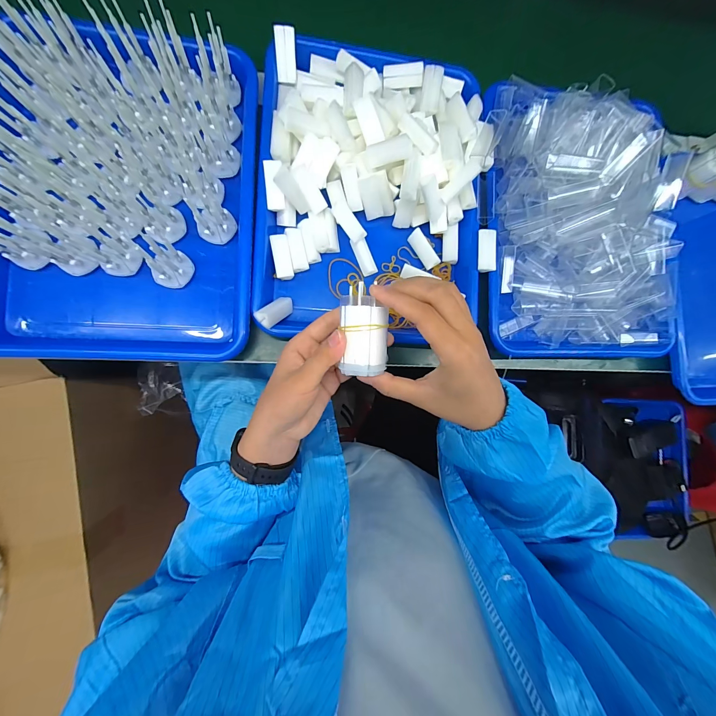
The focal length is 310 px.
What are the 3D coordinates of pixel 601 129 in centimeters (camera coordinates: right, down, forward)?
(26.6, -25.0, 34.3)

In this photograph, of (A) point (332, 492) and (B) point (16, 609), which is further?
(B) point (16, 609)

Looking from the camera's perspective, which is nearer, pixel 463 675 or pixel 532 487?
pixel 463 675

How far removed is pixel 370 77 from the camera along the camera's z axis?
0.34 metres

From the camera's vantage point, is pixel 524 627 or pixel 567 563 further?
pixel 567 563

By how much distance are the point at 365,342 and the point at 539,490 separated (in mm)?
219

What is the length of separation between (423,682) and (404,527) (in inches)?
4.62

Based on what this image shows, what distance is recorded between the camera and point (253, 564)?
26.0 centimetres

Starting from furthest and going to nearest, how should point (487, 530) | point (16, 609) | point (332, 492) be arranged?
1. point (16, 609)
2. point (332, 492)
3. point (487, 530)

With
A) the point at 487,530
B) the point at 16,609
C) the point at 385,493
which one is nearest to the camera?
the point at 487,530

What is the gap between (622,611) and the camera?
0.727 ft

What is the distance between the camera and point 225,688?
18.5cm

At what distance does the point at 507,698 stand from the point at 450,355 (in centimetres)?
19.3

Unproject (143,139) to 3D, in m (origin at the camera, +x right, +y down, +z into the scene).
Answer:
(-0.213, -0.217, 0.312)

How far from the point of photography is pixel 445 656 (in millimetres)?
186

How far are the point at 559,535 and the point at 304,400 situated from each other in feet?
0.87

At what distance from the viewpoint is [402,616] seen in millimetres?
208

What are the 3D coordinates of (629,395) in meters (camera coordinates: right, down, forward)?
(0.966, 0.133, 1.116)

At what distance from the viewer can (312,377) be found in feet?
0.83

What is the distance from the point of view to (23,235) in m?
0.29

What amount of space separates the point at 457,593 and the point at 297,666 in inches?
4.44

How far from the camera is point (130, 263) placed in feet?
1.04

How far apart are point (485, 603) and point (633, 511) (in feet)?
2.68
